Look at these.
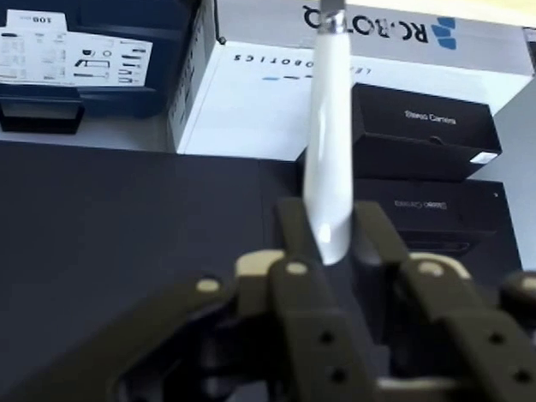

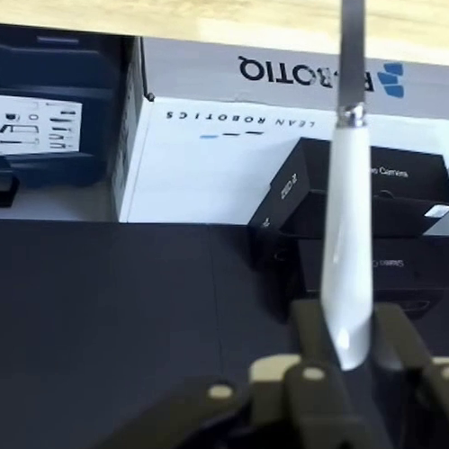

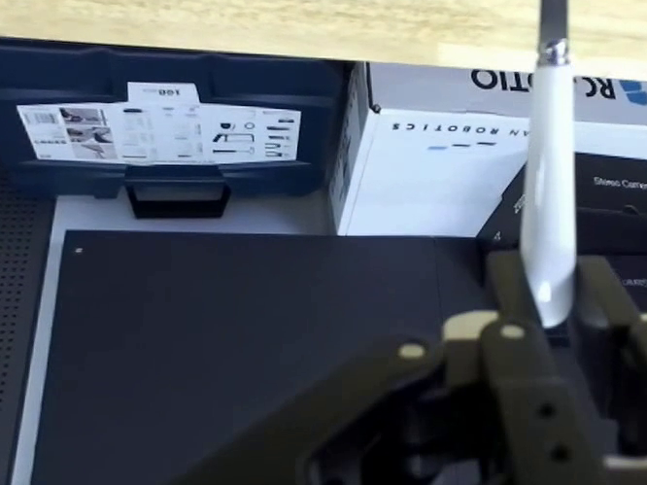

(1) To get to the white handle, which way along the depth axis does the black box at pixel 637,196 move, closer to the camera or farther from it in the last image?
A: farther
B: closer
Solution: B: closer
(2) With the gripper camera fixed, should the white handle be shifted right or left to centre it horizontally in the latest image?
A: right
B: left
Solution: B: left
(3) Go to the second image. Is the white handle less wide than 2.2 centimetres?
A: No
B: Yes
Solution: B: Yes
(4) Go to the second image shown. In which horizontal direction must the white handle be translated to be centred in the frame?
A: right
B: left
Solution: B: left
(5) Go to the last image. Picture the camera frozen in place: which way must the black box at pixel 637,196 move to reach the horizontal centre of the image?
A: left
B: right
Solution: A: left
